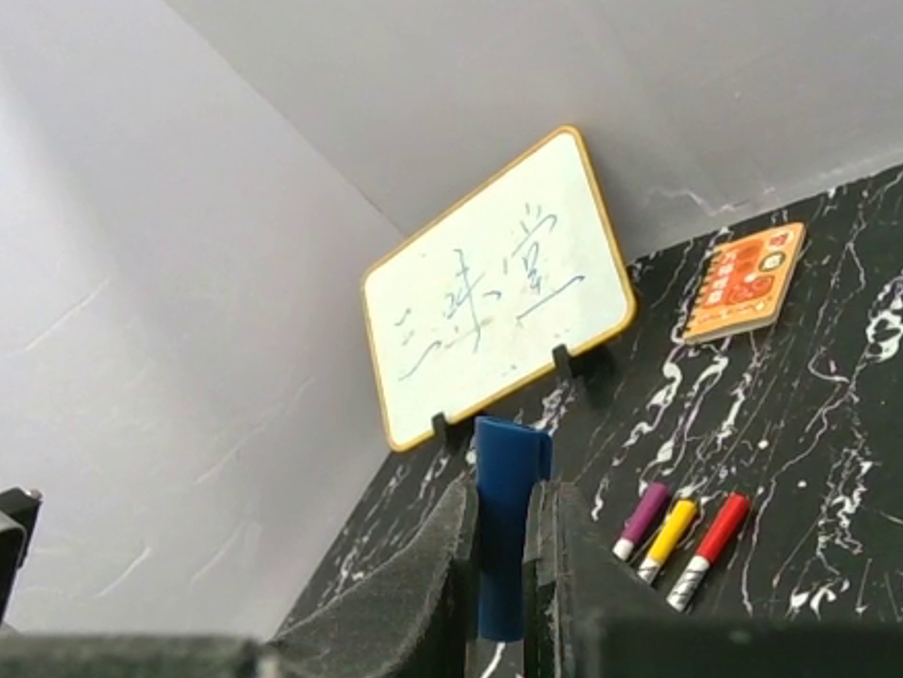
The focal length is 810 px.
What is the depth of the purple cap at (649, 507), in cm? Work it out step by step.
Real size: about 4.1 cm
Opposite edges: (631, 539), (663, 484)
Apparent size = sqrt((663 - 631)^2 + (539 - 484)^2) = 64 px
Depth = focal length * real size / apparent size = 810 * 4.1 / 64 = 51.9 cm
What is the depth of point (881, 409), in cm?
44.4
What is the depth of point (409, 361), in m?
0.81
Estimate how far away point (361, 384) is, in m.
0.91
